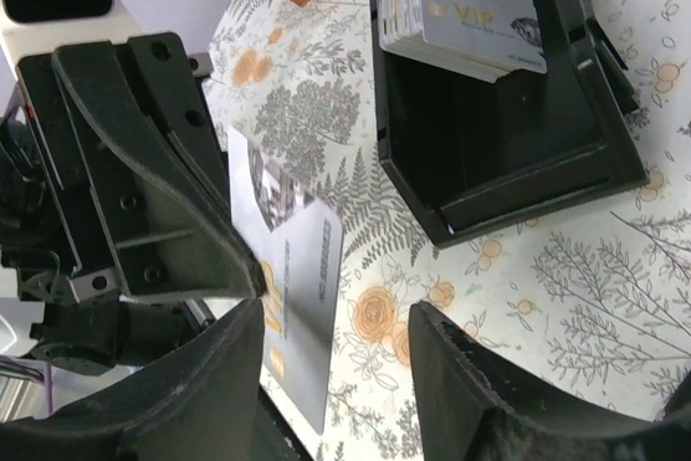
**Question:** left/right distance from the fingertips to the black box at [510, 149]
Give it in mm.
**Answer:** Just about 108 mm to the right.

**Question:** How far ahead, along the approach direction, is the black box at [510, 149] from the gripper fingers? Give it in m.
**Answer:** Estimated 0.180 m.

